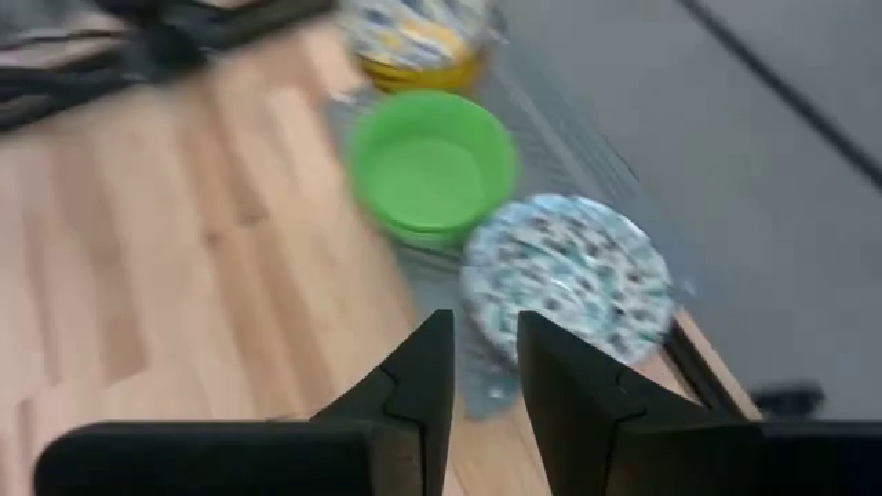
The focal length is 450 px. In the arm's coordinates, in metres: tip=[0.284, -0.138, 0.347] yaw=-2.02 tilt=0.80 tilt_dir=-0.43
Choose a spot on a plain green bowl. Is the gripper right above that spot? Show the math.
Plain green bowl: pixel (433, 157)
Spot straight below the gripper: (461, 429)
Error right in the image ≈ -0.023 m
Error up in the image ≈ 0.190 m
Image right, in the arm's axes = (cos(yaw), sin(yaw)) = (cos(-2.02), sin(-2.02)) = (-0.434, -0.901)
Image up, in the arm's axes = (-sin(yaw), cos(yaw)) = (0.901, -0.434)
Move = error right * image right + error up * image up = -0.023 * (-0.434, -0.901) + 0.190 * (0.901, -0.434) = (0.181, -0.062) m
Target = tip + move = (0.284, -0.138) + (0.181, -0.062) = (0.465, -0.200) m
Length of the move = sqrt(0.181^2 + (-0.062)^2) = 0.191 m
Lined up (within 0.02 m)? 0.191 >= 0.02, so no
